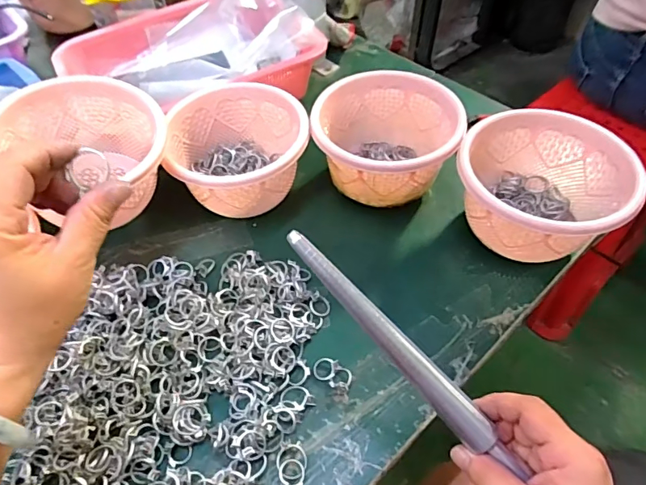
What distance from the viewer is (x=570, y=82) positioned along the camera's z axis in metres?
1.00

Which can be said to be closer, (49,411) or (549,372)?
(49,411)

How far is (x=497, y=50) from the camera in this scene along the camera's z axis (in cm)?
185.4

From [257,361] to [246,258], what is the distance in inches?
4.48

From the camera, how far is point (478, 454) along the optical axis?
0.30 meters

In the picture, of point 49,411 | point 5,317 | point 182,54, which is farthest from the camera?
point 182,54

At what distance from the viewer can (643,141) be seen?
901mm

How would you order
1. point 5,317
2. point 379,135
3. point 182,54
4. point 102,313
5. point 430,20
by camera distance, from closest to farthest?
point 5,317
point 102,313
point 379,135
point 182,54
point 430,20

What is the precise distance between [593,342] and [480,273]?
914 mm

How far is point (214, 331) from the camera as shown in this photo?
0.40m

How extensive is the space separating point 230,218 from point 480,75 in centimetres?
169.5

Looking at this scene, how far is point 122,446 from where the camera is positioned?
0.34 meters

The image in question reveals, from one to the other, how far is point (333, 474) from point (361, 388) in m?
0.07

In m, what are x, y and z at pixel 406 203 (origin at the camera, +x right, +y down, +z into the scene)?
(0.089, -0.042, 0.497)

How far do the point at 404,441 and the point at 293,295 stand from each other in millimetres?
152

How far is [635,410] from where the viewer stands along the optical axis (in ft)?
3.40

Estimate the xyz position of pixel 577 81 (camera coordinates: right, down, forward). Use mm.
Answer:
(529, -335, 980)

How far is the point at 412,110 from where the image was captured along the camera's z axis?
1.685 feet

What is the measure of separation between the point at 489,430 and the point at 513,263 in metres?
0.20

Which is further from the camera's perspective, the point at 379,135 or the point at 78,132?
the point at 379,135

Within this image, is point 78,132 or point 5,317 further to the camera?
point 78,132

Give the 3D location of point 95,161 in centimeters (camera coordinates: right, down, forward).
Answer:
(-23.6, -8.4, 46.8)

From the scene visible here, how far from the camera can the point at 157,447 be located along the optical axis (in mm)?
347
